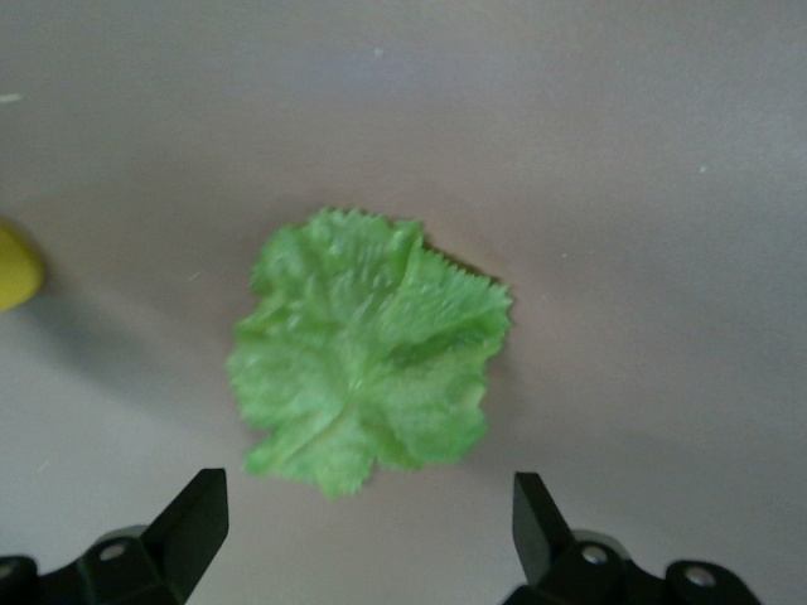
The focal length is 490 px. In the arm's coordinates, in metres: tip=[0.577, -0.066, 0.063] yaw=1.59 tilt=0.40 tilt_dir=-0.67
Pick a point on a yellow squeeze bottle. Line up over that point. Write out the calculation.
Yellow squeeze bottle: pixel (20, 264)
Spot straight below the gripper: (410, 396)
Gap right in the picture: about -0.201 m
Gap up in the picture: about 0.044 m
Picture right, in the arm's axes = (cos(yaw), sin(yaw)) = (cos(1.59), sin(1.59)) = (-0.019, 1.000)
Picture up, in the arm's axes = (-sin(yaw), cos(yaw)) = (-1.000, -0.019)
Move = gap right * picture right + gap up * picture up = -0.201 * (-0.019, 1.000) + 0.044 * (-1.000, -0.019) = (-0.040, -0.202) m
Target = tip + move = (0.577, -0.066) + (-0.040, -0.202) = (0.537, -0.268) m
Length of the move = sqrt((-0.040)^2 + (-0.202)^2) = 0.206 m
Lined up already (within 0.02 m)? 0.206 >= 0.02, so no
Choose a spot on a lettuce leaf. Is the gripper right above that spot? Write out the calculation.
Lettuce leaf: pixel (368, 339)
Spot straight below the gripper: (410, 396)
Gap right in the picture: about -0.018 m
Gap up in the picture: about 0.025 m
Picture right, in the arm's axes = (cos(yaw), sin(yaw)) = (cos(1.59), sin(1.59)) = (-0.019, 1.000)
Picture up, in the arm's axes = (-sin(yaw), cos(yaw)) = (-1.000, -0.019)
Move = gap right * picture right + gap up * picture up = -0.018 * (-0.019, 1.000) + 0.025 * (-1.000, -0.019) = (-0.025, -0.018) m
Target = tip + move = (0.577, -0.066) + (-0.025, -0.018) = (0.552, -0.084) m
Length of the move = sqrt((-0.025)^2 + (-0.018)^2) = 0.031 m
Lined up (within 0.02 m)? 0.031 >= 0.02, so no
